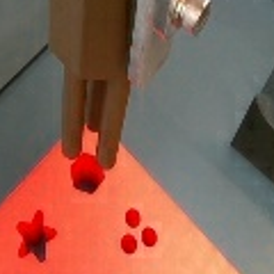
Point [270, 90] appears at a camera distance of 484 millimeters.
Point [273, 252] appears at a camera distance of 414 millimeters.
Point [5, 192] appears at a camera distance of 394 millimeters.
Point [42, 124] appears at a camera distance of 434 millimeters.
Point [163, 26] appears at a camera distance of 112 millimeters.
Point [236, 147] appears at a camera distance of 455 millimeters.
